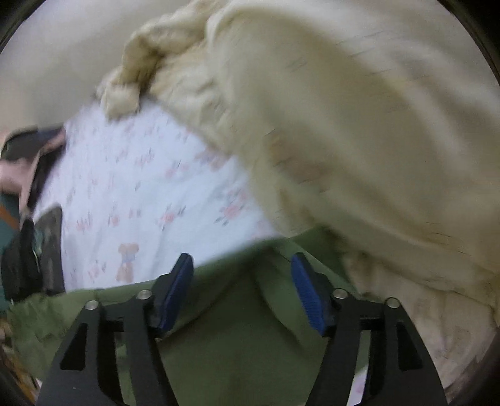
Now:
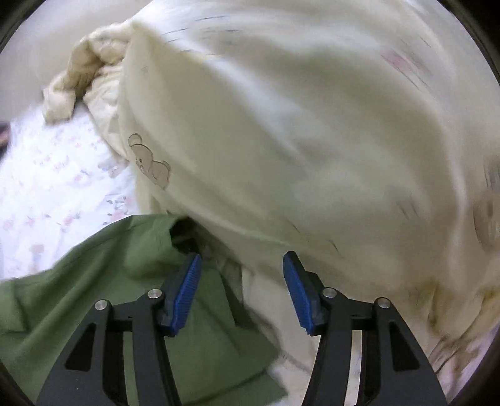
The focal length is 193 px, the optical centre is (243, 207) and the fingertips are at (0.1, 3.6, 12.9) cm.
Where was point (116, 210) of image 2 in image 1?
[229, 205]
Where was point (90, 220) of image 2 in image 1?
[198, 218]
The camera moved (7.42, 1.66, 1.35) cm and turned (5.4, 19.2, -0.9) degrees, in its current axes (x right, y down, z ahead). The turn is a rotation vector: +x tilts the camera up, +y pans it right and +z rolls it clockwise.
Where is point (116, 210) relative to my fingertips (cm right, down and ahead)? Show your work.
In image 1: (229, 205)
Lens distortion: too large to triangulate
Depth ≈ 23.0 cm
Right of the camera ≈ -17.9 cm
Down from the camera ≈ 0.5 cm
Offset = (right, down, depth) - fingertips = (-17.9, 0.5, 23.0) - (0.1, 3.6, 12.9) = (-18.0, -3.1, 10.1) cm
Would closing now pinch that exact spot? no
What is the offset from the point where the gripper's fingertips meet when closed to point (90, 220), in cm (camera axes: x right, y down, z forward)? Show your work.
In image 1: (198, 218)
Lens distortion: too large to triangulate
Depth ≈ 21.5 cm
Right of the camera ≈ -22.2 cm
Down from the camera ≈ 2.0 cm
Offset = (right, down, depth) - fingertips = (-22.2, 2.0, 21.5) - (0.1, 3.6, 12.9) = (-22.3, -1.6, 8.6) cm
Would closing now pinch that exact spot? no
